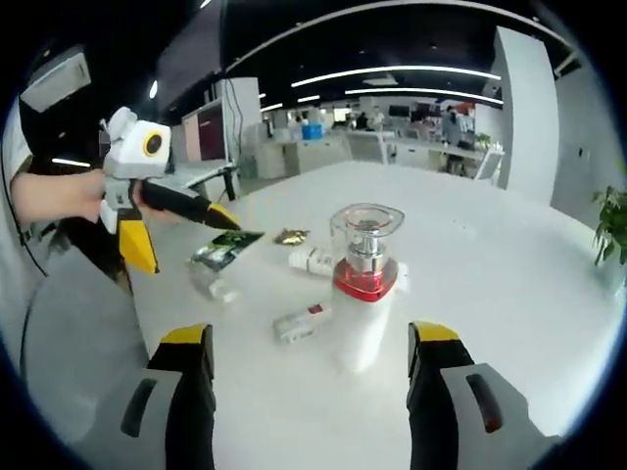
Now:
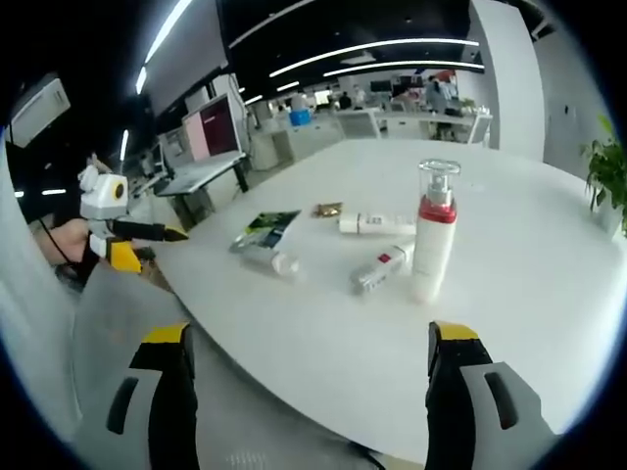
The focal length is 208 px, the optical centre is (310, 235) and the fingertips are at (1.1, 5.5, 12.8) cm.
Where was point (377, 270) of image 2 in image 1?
[302, 323]
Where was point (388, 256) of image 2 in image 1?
[321, 307]
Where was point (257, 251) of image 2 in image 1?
[202, 271]
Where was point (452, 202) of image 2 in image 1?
[385, 268]
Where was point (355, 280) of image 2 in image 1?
[276, 329]
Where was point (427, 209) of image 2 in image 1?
[346, 278]
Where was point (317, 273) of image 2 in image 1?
[250, 309]
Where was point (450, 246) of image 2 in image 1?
[384, 318]
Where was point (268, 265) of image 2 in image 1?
[207, 290]
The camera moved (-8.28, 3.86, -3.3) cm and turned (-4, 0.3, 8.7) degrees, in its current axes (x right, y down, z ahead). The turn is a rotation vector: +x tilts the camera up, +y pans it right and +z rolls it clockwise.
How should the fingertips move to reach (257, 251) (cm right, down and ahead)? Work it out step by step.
Same point in image 1: (202, 271)
Lens distortion: too large to triangulate
Estimated depth ≈ 35.6 cm
Right of the camera ≈ -9.3 cm
Down from the camera ≈ 2.7 cm
Offset = (right, down, depth) - fingertips = (-9.3, 2.7, 35.6) - (1.1, 5.5, 12.8) = (-10.4, -2.8, 22.8) cm
If I closed now, would that point be between the fingertips? no
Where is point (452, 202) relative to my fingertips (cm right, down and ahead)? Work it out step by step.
Same point in image 1: (385, 268)
Lens distortion: too large to triangulate
Estimated depth ≈ 15.6 cm
Right of the camera ≈ 12.9 cm
Down from the camera ≈ -3.1 cm
Offset = (right, down, depth) - fingertips = (12.9, -3.1, 15.6) - (1.1, 5.5, 12.8) = (11.8, -8.6, 2.8) cm
If I closed now, would that point be between the fingertips? no
